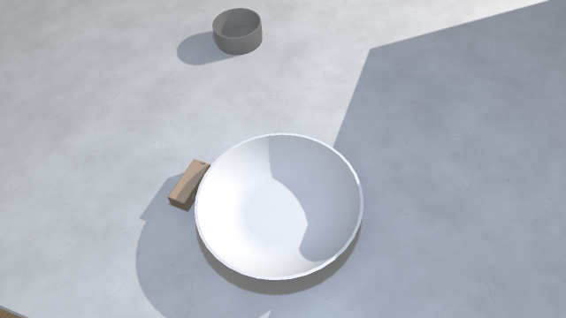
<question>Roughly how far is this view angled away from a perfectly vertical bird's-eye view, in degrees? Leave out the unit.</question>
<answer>36</answer>
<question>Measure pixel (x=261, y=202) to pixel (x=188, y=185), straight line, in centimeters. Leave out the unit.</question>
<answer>8</answer>
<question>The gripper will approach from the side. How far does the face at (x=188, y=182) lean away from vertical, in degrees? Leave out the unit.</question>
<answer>90</answer>
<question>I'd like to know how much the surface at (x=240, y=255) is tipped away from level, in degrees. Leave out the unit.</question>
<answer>38</answer>
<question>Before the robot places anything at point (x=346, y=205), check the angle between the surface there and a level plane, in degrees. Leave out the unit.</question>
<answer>43</answer>
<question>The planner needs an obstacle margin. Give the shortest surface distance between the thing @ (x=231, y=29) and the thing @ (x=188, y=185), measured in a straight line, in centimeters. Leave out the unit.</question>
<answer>20</answer>
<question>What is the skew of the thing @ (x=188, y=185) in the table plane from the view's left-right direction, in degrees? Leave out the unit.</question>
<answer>66</answer>
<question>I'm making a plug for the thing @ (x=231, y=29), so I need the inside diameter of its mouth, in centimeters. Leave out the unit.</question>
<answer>7</answer>
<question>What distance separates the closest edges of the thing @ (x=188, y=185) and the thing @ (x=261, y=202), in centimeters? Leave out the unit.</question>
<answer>2</answer>
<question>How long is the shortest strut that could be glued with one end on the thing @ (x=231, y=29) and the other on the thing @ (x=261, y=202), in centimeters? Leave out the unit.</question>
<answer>19</answer>
